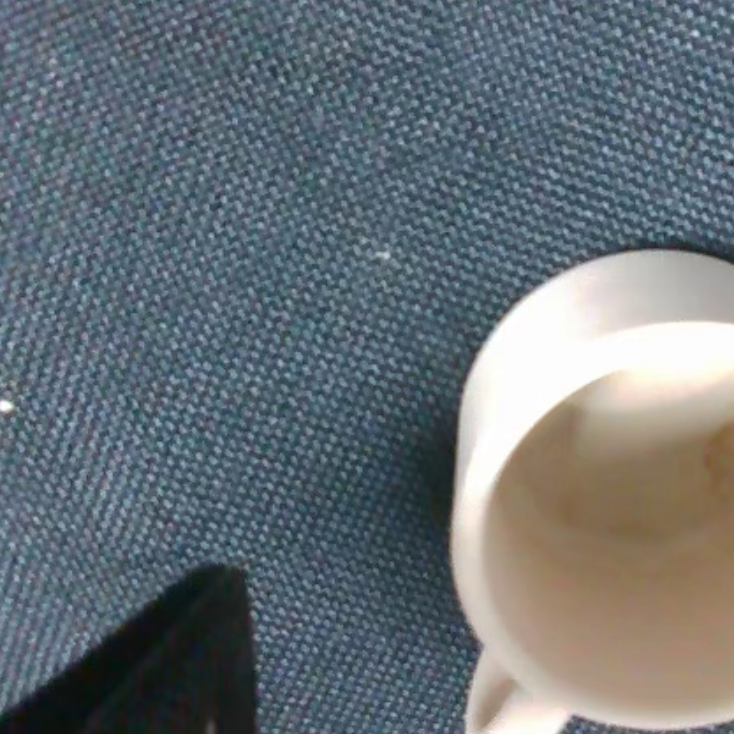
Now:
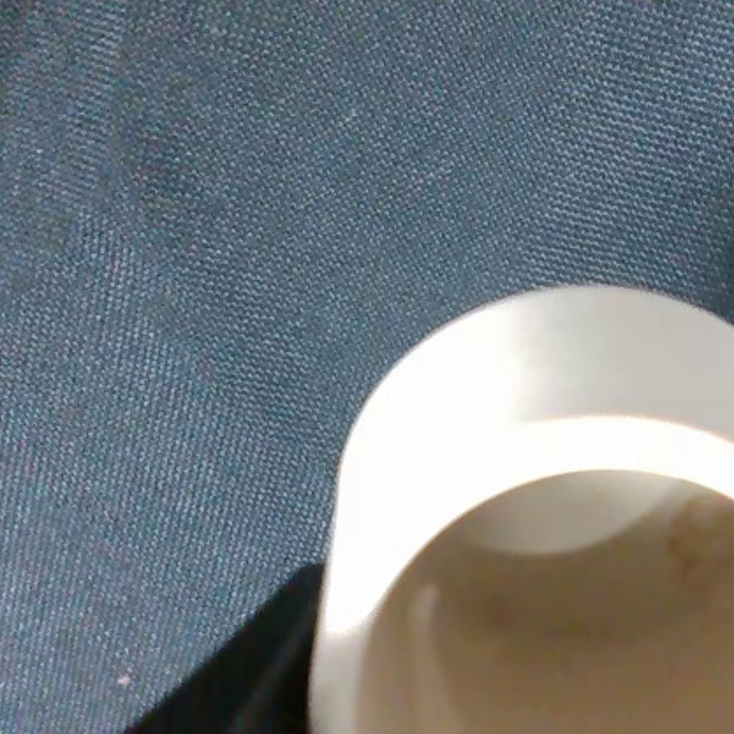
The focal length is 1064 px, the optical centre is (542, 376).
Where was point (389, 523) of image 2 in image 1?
moved
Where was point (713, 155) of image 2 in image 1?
out of view
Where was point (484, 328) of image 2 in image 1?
moved
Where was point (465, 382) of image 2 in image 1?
moved
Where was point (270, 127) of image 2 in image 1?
out of view
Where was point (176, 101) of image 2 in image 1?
out of view
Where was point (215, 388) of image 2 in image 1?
out of view
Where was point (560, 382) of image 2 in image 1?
moved
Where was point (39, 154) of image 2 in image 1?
out of view
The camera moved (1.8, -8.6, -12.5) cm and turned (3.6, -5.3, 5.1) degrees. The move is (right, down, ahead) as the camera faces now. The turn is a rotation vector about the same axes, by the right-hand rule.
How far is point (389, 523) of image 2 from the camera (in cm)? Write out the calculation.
Match in image 1: it moved, so can't triangulate
Estimated depth ≈ 8.2 cm
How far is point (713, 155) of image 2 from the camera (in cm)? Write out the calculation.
Match in image 1: out of view, so can't triangulate
Estimated depth ≈ 23.6 cm
